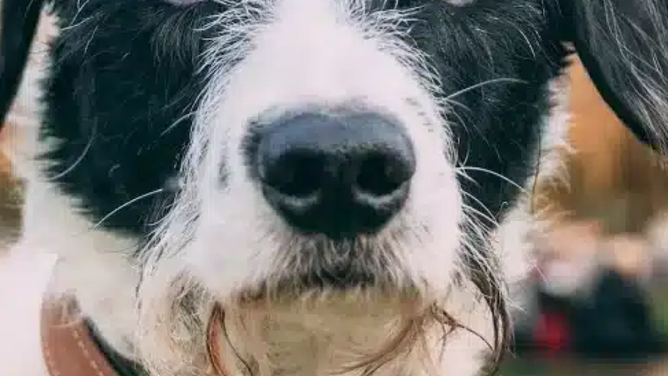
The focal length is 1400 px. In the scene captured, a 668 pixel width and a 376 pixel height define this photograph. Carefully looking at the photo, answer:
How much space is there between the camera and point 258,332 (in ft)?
7.79

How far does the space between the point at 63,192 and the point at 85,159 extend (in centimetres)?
10

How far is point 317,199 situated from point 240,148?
0.14 metres

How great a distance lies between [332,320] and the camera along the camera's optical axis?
234cm

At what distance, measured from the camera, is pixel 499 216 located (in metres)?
2.66

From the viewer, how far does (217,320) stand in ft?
7.68

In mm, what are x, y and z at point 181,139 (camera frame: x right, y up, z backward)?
(-266, 85, -2444)

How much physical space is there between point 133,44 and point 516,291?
974 millimetres

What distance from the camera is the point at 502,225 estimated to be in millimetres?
2696

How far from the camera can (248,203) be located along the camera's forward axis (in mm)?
2147

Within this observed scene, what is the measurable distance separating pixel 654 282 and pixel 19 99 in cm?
4219

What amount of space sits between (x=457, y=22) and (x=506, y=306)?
1.72 feet

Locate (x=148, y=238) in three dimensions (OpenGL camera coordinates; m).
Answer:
(-0.33, -0.09, -2.47)

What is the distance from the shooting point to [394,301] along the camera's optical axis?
2269 mm

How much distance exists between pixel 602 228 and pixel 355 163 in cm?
3560

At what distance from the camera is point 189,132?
95.4 inches

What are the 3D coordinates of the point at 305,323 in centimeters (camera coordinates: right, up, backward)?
(-5, -22, -233)

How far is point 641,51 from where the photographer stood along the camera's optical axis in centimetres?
281
